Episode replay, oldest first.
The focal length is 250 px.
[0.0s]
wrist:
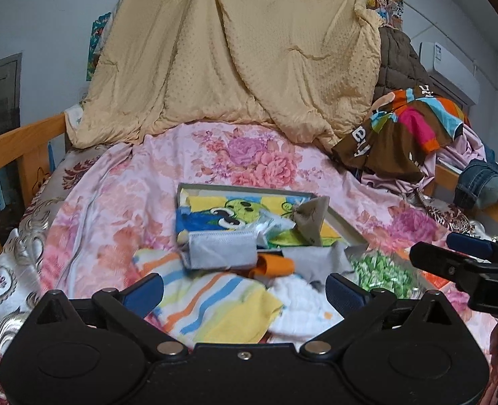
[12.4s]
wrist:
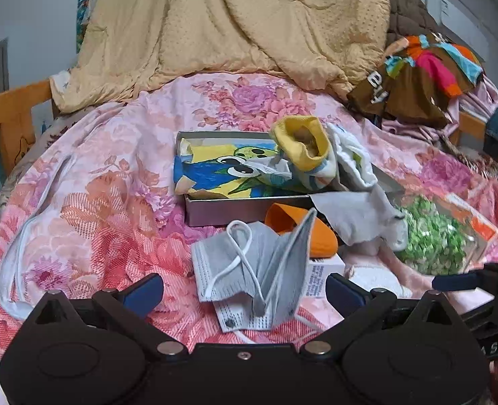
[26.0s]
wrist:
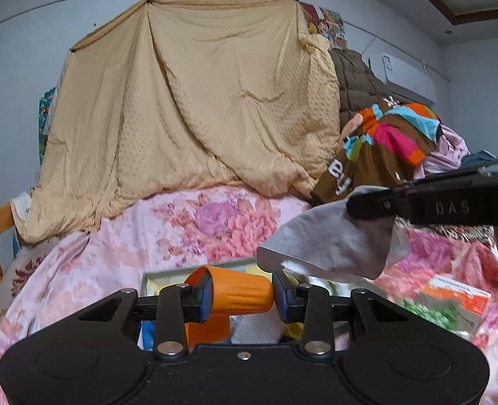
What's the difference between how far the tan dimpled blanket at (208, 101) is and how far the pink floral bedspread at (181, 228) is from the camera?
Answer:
360 millimeters
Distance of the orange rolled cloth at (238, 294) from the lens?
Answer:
133 millimeters
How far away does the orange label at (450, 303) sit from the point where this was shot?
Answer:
251 millimeters
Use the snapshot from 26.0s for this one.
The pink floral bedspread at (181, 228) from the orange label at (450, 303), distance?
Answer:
587 millimeters
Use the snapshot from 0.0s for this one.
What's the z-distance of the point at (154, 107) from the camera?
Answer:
788 millimeters
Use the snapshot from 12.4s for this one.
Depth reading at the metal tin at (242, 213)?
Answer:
292 millimeters
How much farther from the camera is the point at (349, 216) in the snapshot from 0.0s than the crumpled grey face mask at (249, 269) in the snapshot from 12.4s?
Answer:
459 millimeters
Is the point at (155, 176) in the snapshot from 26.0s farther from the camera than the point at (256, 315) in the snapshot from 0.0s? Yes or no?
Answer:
yes
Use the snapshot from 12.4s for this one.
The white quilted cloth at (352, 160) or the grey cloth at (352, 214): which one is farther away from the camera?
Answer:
the white quilted cloth
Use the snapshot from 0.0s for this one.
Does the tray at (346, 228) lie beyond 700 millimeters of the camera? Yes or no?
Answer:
no
